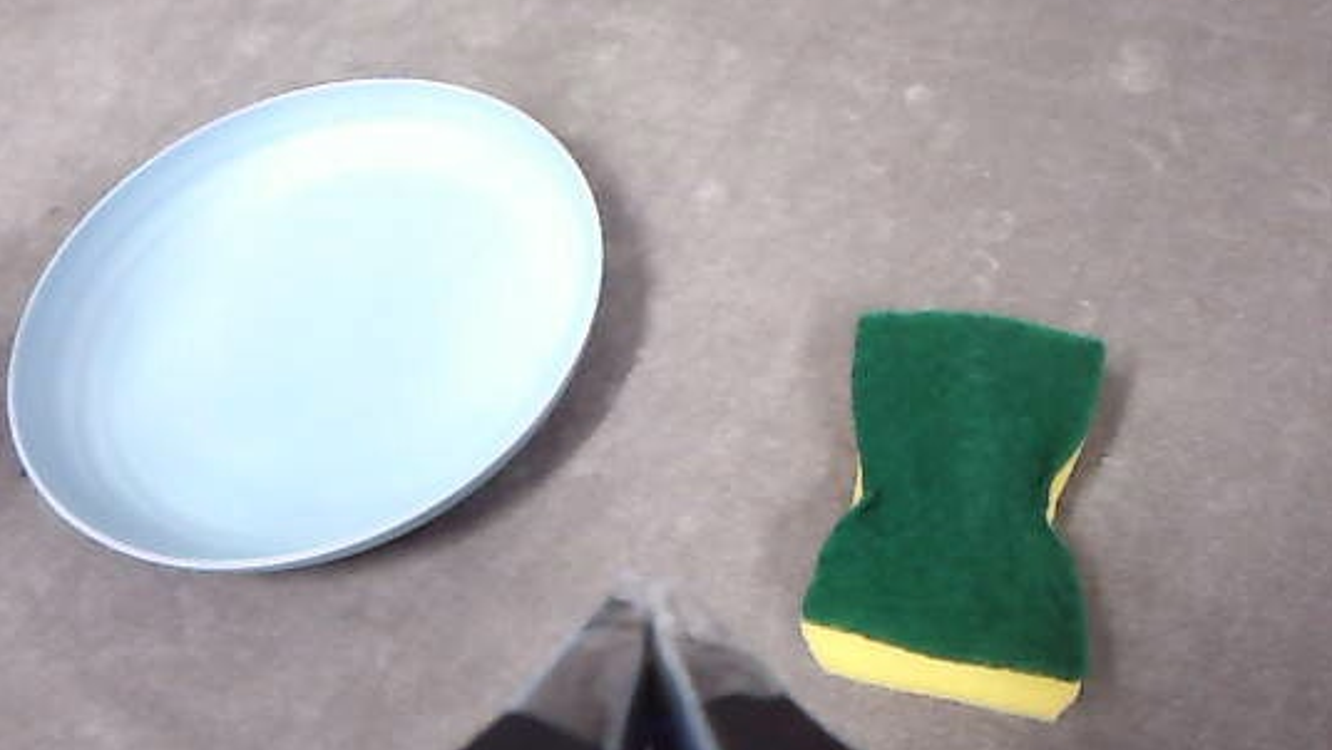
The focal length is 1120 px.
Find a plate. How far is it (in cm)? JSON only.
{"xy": [311, 319], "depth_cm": 38.9}
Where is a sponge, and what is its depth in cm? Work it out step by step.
Location: (957, 510)
Opposite edges: (933, 697), (1007, 319)
Size in pixels = sqrt((1007 - 933)^2 + (697 - 319)^2) = 385 px
Real size: about 10.3 cm
Depth = focal length * real size / size in pixels = 1120 * 10.3 / 385 = 30.0 cm
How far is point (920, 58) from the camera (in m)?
0.421
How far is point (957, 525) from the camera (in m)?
0.282
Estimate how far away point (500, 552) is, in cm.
33.6
